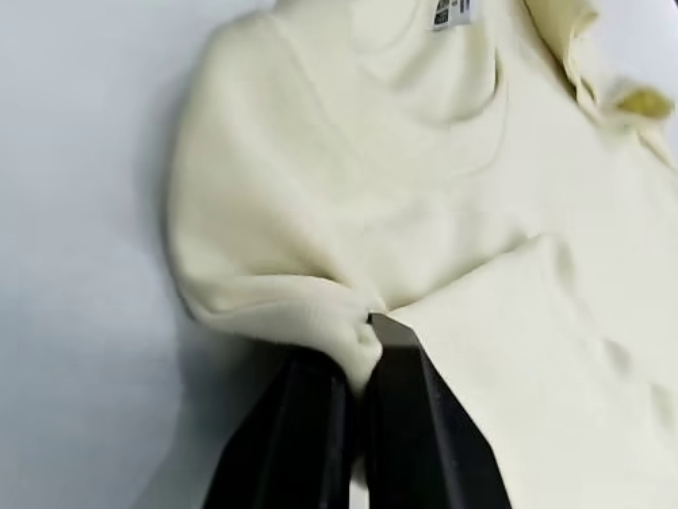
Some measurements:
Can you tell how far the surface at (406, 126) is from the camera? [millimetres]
~130 mm
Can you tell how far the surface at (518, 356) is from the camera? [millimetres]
~129 mm
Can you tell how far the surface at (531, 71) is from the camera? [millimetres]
~204 mm
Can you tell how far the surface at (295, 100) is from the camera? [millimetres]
~99 mm
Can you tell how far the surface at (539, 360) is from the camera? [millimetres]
~135 mm
